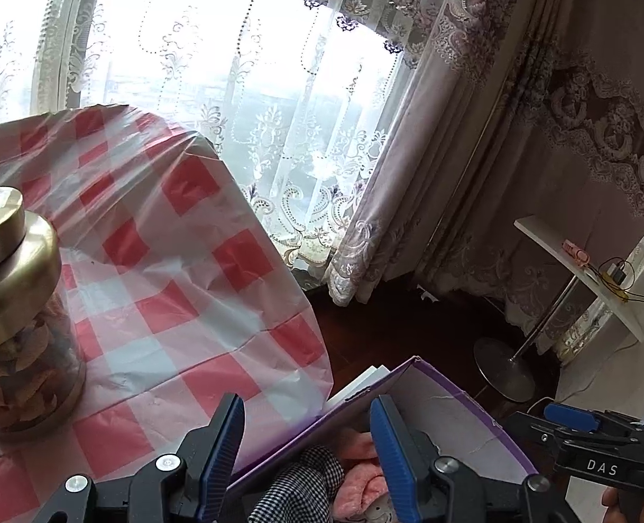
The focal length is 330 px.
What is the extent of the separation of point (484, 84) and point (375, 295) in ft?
3.717

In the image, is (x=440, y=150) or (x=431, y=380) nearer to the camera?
(x=431, y=380)

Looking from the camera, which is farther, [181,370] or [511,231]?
[511,231]

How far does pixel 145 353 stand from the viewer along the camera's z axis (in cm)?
26.7

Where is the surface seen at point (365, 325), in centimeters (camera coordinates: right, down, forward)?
(19.1, 27.9, 140.8)

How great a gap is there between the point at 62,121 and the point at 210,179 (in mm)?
375

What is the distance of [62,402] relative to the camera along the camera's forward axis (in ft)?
0.592

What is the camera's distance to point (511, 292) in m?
1.636

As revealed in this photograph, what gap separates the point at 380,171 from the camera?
1077mm

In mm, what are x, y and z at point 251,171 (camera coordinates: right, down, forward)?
(-203, -270, 928)

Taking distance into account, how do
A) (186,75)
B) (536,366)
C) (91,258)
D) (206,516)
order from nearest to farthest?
(206,516), (91,258), (186,75), (536,366)

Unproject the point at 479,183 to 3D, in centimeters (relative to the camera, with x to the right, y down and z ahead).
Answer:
(75.8, -40.5, 143.1)

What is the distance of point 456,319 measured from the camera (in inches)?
66.94

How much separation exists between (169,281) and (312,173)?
86.9cm

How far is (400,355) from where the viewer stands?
4.339 ft

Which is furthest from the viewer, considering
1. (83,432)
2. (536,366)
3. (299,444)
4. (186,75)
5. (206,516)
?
(536,366)

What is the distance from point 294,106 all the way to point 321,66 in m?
0.147

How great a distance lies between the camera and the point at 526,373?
1.416 metres

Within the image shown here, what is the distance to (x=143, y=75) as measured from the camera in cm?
56.6

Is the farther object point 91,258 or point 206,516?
point 91,258

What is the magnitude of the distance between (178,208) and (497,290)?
178.3cm

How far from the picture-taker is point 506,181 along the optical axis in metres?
1.382

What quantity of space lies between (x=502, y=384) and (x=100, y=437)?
1598 mm
